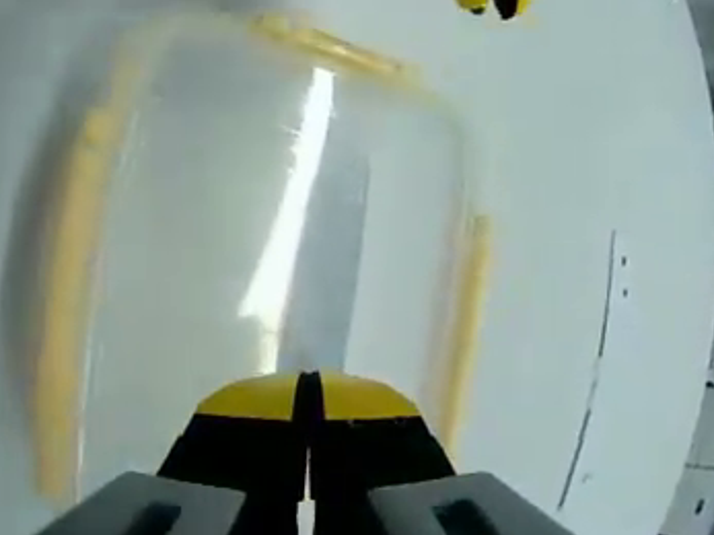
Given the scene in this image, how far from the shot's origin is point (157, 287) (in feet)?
0.59

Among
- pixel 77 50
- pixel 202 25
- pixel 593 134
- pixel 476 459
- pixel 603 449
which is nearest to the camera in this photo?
pixel 77 50

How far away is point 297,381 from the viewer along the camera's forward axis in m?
0.11

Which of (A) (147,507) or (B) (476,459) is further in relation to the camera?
(B) (476,459)

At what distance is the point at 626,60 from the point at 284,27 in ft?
1.52

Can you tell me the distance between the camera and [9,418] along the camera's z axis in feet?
0.47

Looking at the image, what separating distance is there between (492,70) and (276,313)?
0.23 metres

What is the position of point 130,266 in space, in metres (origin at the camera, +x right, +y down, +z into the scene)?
(-0.098, 0.003, 0.172)

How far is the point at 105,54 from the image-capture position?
0.514 feet

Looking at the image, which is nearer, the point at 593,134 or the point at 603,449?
the point at 593,134

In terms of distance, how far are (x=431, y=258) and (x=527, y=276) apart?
98 millimetres

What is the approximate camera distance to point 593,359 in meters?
0.37

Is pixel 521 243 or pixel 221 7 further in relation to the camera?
pixel 521 243

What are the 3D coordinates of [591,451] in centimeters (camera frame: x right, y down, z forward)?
(25.9, 21.3, 39.7)

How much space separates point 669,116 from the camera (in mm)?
510

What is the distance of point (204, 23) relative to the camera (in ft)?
0.59

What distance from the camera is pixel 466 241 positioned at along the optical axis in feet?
0.89

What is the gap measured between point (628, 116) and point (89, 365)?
21.59 inches

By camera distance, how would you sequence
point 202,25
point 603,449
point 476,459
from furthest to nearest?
point 603,449, point 476,459, point 202,25

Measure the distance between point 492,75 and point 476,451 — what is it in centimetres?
27.3

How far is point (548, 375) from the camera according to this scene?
331 mm

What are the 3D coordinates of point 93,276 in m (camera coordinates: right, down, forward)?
(-0.113, 0.008, 0.164)

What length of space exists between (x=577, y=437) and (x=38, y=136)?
484 mm
